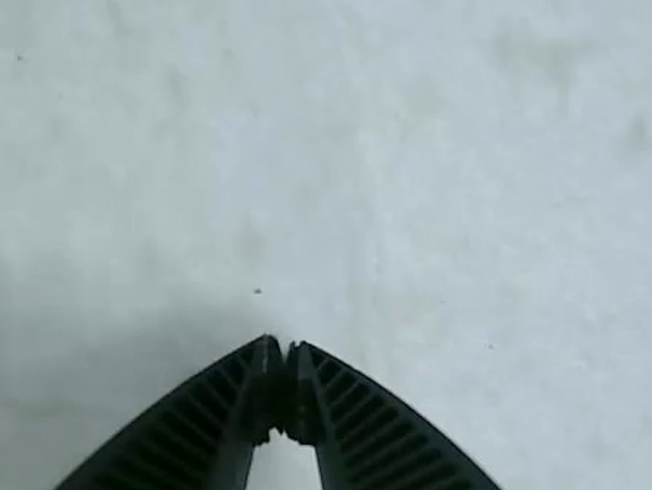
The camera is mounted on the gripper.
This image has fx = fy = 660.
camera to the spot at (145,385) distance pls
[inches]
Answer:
That's 5.0 inches.
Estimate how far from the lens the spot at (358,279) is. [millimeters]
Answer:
It's roughly 135 millimeters from the lens.
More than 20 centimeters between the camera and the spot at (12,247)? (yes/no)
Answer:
No
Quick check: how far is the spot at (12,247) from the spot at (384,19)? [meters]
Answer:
About 0.086 meters apart.
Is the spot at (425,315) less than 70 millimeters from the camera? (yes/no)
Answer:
No
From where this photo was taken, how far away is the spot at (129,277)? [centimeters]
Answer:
It's 12.6 centimeters away.
